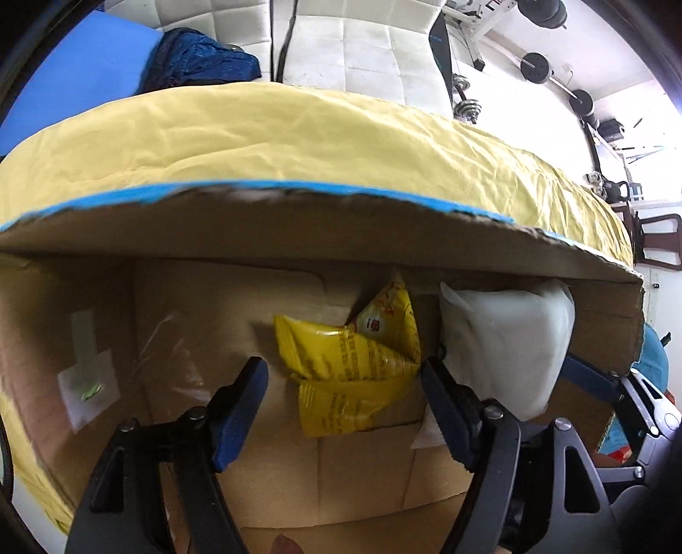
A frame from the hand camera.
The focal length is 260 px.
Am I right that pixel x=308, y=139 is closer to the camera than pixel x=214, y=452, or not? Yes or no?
no

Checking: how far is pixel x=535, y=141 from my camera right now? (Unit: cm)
108.3 cm

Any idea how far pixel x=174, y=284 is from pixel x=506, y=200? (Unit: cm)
28.2 cm

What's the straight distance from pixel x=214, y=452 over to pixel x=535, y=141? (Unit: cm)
185.6 cm

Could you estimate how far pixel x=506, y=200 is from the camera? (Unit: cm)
20.3 cm

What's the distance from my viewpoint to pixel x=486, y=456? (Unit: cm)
6.3 cm

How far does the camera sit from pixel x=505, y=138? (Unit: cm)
102.6 cm

